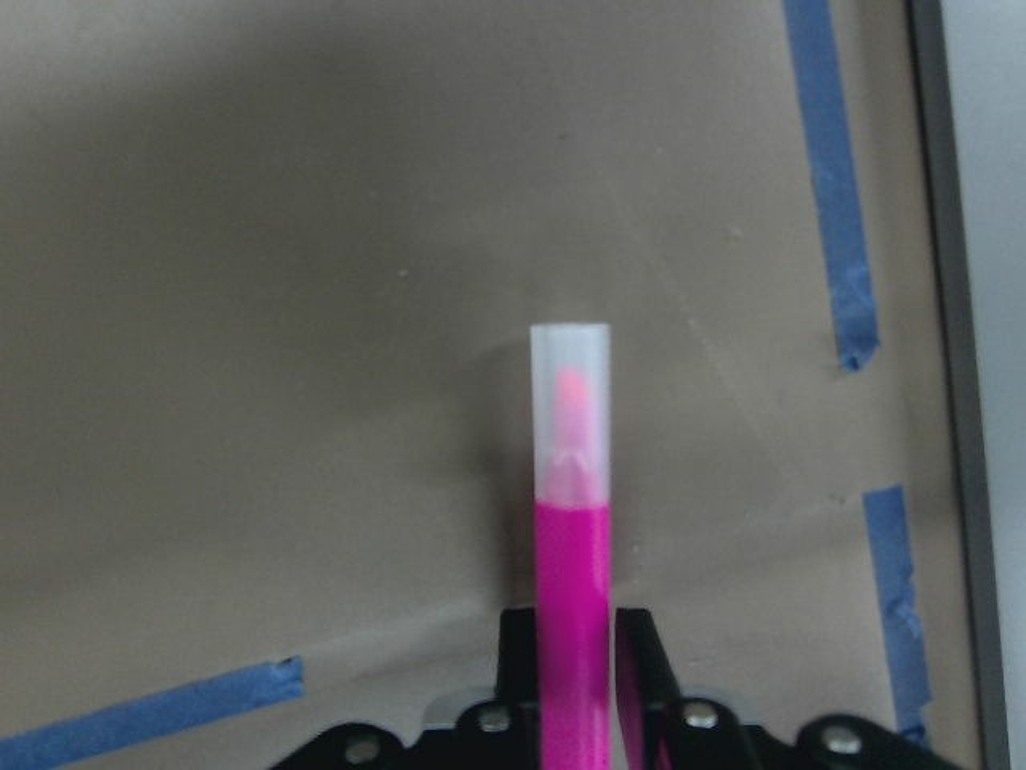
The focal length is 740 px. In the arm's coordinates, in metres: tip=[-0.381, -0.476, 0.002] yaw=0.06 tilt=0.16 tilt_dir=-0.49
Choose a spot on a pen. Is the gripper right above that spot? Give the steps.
Pen: at (571, 563)
Spot straight below the gripper: (574, 653)
Offset right in the image ≈ -0.002 m
Offset up in the image ≈ 0.024 m
Image right, in the arm's axes = (cos(yaw), sin(yaw)) = (cos(0.06), sin(0.06)) = (0.998, 0.060)
Image up, in the arm's axes = (-sin(yaw), cos(yaw)) = (-0.060, 0.998)
Move = offset right · image right + offset up · image up = -0.002 · (0.998, 0.060) + 0.024 · (-0.060, 0.998) = (-0.003, 0.024) m
New position = tip + move = (-0.381, -0.476) + (-0.003, 0.024) = (-0.384, -0.452) m
Distance to move = √((-0.003)² + 0.024²) = 0.024 m
Lined up (within 0.02 m)? 0.024 ≥ 0.02, so no
